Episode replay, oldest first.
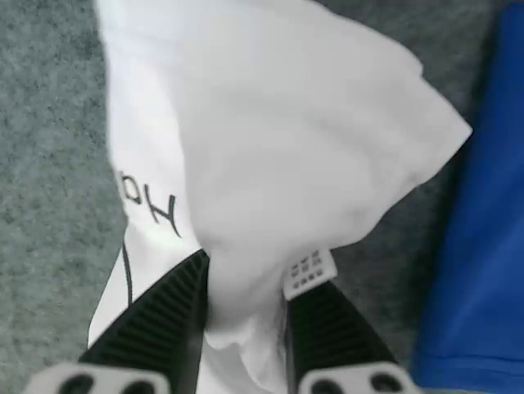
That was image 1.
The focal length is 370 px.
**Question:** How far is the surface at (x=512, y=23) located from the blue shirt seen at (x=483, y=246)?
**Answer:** Roughly 0.089 meters.

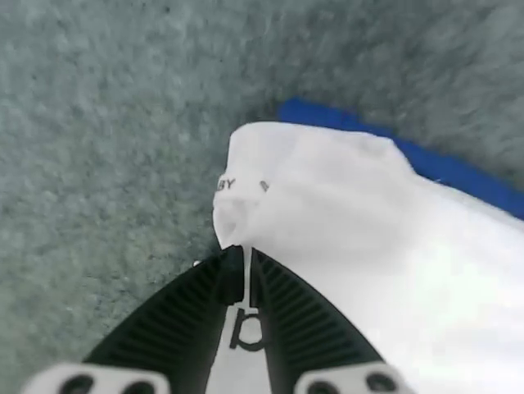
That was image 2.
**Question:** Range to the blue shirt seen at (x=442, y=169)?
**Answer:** Close to 0.150 meters.

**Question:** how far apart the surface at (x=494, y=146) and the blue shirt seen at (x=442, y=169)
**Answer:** ~0.023 meters

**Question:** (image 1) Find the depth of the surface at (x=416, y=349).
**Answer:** Roughly 0.184 meters from the viewpoint.

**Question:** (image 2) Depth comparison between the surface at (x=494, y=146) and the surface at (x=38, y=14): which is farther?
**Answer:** Looks like the surface at (x=494, y=146).

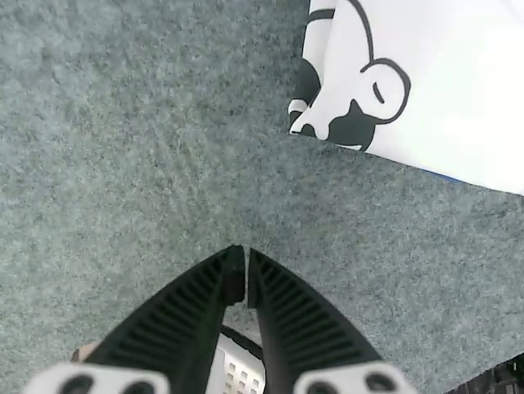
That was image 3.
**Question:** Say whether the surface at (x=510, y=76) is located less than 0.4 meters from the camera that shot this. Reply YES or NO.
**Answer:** YES.

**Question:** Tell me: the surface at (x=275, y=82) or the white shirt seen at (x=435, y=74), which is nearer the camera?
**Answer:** Looks like the white shirt seen at (x=435, y=74).

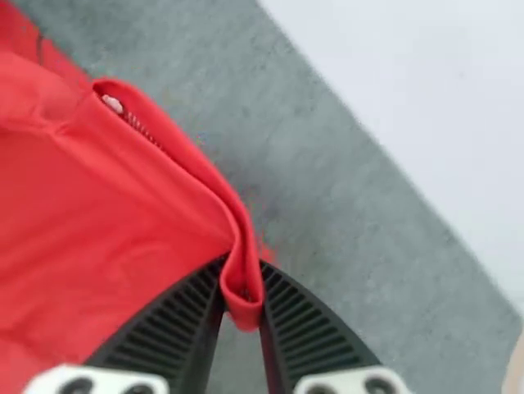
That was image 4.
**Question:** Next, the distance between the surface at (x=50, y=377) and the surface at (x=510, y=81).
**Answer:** approx 0.355 meters

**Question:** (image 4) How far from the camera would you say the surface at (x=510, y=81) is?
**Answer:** Looks like 0.298 meters.

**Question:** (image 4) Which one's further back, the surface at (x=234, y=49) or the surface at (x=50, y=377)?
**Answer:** It would be the surface at (x=234, y=49).

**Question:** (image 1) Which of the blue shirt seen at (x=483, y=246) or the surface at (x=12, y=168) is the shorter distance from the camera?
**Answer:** That's the blue shirt seen at (x=483, y=246).

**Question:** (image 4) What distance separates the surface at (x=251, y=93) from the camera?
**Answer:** 0.343 meters or so.

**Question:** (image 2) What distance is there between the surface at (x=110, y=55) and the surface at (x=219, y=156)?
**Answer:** 0.053 meters

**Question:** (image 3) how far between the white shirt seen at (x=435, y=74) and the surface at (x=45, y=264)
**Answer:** Estimated: 0.253 meters.

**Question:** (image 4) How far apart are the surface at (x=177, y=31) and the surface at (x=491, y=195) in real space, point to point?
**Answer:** Best guess: 0.355 meters.

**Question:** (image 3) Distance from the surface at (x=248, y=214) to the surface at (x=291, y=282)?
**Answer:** My estimate is 0.121 meters.

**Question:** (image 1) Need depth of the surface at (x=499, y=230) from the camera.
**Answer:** The surface at (x=499, y=230) sits about 0.150 meters away.

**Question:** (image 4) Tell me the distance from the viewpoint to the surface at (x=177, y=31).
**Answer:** It's 0.316 meters away.

